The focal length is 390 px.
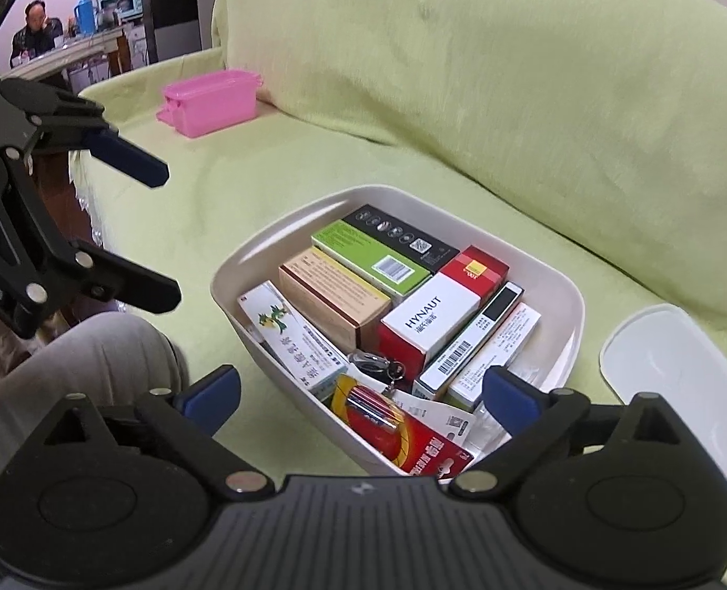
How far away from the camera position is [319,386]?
30.1 cm

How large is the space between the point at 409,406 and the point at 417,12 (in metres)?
0.672

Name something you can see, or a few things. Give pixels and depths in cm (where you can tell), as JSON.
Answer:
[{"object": "red battery pack", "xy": [395, 427], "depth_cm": 27.9}, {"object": "grey-trousered knee", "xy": [81, 359]}, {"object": "red-and-white HYNAUT box", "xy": [433, 322], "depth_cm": 30.0}, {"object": "pink container", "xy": [212, 101], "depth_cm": 82.6}, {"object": "white plastic bin", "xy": [222, 275], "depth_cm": 34.0}, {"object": "person", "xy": [37, 33]}]

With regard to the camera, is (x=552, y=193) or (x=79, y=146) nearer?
(x=79, y=146)

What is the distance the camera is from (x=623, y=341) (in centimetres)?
41.2

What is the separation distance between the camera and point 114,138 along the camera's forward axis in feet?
0.600

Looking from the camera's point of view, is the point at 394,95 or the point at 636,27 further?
the point at 394,95

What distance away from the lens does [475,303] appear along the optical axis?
315 mm

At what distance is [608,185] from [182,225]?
652mm

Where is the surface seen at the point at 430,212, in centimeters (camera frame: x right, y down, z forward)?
(6.9, -8.4, 39.6)

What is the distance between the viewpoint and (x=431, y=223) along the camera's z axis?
397mm

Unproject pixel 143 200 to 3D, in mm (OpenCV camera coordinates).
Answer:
(-419, -176, 654)

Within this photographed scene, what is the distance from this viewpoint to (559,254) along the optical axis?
546 mm

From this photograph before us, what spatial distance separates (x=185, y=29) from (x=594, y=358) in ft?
8.951

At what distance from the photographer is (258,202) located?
636 mm

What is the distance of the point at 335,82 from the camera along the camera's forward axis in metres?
0.795

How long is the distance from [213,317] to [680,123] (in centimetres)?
63.3
